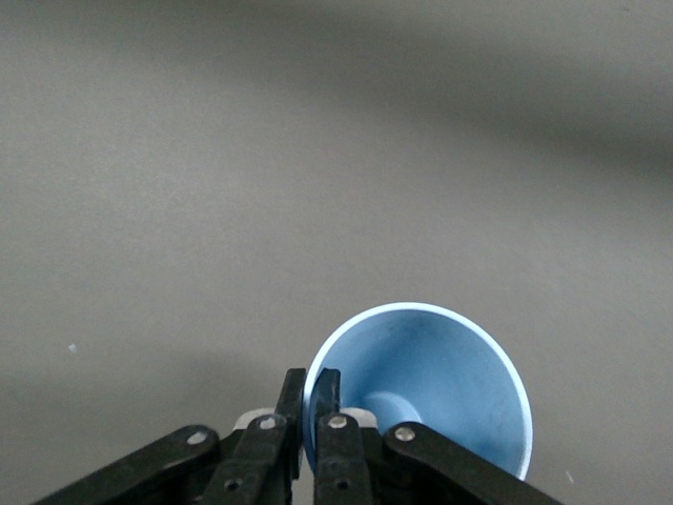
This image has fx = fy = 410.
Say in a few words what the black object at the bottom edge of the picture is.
the robot's gripper
Compute the depth of the point at column 159, row 309 in camera coordinates. Give it in inches. Digits only.
14.1
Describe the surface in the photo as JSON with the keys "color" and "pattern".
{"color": "grey", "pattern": "plain"}
Distance from camera: which is greater, the cup near column 442, row 379 or the point at column 62, row 461?
point at column 62, row 461
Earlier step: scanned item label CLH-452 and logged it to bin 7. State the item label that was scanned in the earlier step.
CLH-452
The point at column 125, row 68 is how far from the camera in inches? Digits only.
15.3
Checking: how far is the point at column 425, row 315 from my camera right now in inches? Digits only.
6.5
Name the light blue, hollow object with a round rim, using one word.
cup
